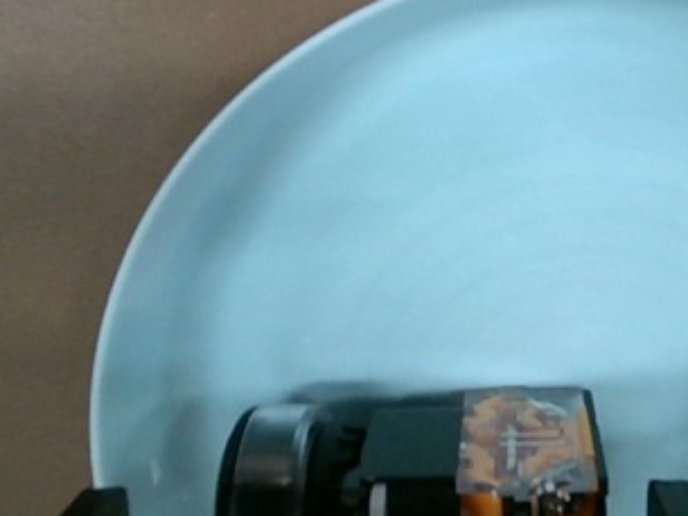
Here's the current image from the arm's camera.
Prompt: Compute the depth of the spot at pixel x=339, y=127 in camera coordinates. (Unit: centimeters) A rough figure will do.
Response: ~16 centimeters

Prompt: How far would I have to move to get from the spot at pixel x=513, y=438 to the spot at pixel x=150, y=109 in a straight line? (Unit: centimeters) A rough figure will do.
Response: ~9 centimeters

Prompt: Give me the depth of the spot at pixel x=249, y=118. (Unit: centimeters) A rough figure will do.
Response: ~15 centimeters

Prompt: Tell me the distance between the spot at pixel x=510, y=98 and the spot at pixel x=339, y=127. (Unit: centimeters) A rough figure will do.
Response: ~3 centimeters

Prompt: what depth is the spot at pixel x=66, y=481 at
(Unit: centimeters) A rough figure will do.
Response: ~20 centimeters

